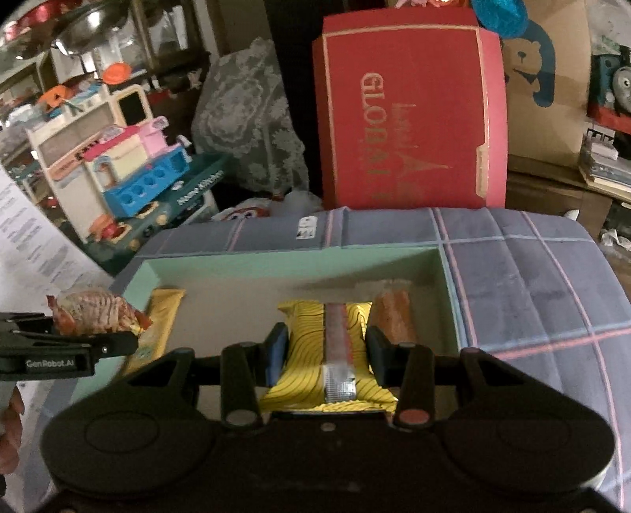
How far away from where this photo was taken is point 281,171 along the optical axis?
0.890 m

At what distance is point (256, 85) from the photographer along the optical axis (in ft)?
2.673

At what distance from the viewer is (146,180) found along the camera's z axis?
73.4 centimetres

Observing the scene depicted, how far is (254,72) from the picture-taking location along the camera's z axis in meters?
0.811

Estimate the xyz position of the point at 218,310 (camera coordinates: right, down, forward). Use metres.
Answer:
(-0.132, 0.061, 0.337)

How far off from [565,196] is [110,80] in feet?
4.329

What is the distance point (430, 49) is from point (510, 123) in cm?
21.7

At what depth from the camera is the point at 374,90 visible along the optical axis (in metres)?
0.431

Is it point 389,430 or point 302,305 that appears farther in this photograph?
point 302,305

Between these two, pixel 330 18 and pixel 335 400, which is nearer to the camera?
pixel 335 400

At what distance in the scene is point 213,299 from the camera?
1.146 feet

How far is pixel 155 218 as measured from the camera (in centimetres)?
69.2

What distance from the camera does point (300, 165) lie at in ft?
2.732

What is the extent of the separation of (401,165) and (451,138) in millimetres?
100

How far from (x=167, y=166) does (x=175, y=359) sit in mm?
896

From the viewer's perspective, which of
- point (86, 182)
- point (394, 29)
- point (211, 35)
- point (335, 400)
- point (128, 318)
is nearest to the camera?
point (335, 400)

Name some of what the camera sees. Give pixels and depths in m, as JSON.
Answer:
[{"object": "yellow bar", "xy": [162, 320], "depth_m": 0.326}, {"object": "red carton", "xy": [410, 115], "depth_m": 0.432}, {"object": "grey-blue checked cloth", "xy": [532, 284], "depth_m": 0.287}, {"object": "orange wrapped snack", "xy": [394, 316], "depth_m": 0.260}]

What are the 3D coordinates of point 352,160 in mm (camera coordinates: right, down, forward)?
(45, -178, 498)
